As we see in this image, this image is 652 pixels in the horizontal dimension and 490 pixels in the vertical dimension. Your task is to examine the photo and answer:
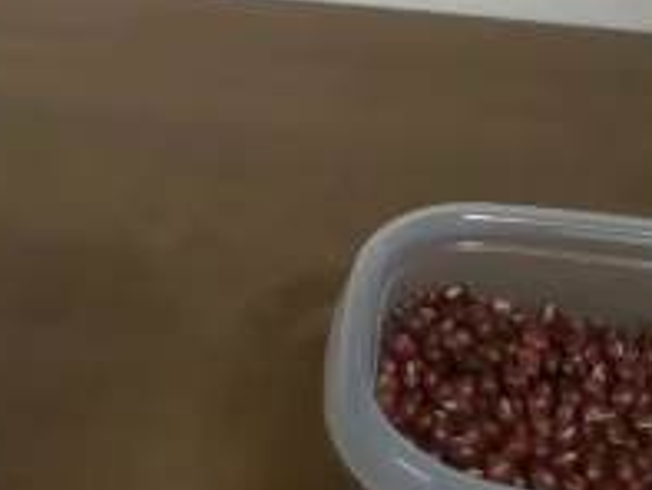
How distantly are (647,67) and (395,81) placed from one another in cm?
13.9

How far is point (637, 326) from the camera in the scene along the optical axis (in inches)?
12.71

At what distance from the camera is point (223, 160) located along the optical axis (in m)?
0.474

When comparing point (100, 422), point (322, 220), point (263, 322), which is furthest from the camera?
point (322, 220)

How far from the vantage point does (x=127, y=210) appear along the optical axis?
43.8 centimetres

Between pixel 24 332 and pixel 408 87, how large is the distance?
248 millimetres

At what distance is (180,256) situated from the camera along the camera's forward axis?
0.415m

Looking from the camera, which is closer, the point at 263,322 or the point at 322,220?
the point at 263,322

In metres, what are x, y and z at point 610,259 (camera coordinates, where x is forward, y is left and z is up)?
(0.317, -0.081, -0.003)

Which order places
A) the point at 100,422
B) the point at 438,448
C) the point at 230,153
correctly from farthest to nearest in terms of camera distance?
the point at 230,153
the point at 100,422
the point at 438,448

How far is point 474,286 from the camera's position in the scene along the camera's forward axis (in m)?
0.321

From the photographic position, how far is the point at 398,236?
0.306m

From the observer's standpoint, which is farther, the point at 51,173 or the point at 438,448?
the point at 51,173

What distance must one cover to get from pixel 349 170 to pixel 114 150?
0.343 ft

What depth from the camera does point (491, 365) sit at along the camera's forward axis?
296 mm

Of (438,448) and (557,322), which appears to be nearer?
(438,448)

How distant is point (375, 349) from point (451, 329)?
41 mm

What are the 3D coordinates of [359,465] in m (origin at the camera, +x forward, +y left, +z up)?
(0.243, -0.007, -0.047)

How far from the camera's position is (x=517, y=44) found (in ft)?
1.935

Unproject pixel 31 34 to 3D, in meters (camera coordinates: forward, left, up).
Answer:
(0.564, 0.159, 0.113)

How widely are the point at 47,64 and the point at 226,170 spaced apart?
0.451ft

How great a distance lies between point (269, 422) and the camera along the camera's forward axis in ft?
1.145

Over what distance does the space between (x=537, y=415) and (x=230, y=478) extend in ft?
0.319
